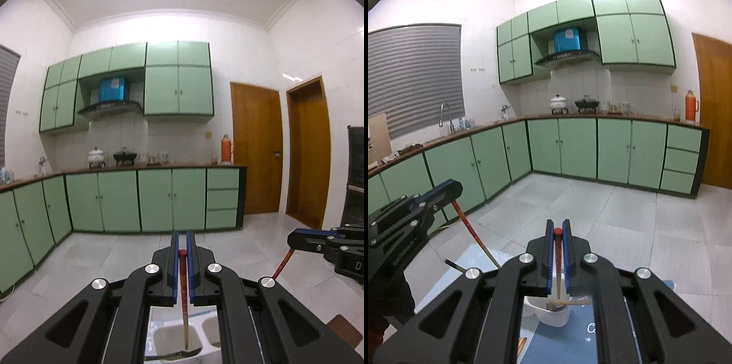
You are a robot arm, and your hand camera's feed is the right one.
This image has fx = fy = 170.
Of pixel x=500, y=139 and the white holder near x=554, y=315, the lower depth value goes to the white holder near x=554, y=315.
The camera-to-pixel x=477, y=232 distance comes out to 1.36 m.
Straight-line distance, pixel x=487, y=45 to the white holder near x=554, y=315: 2.91 m.
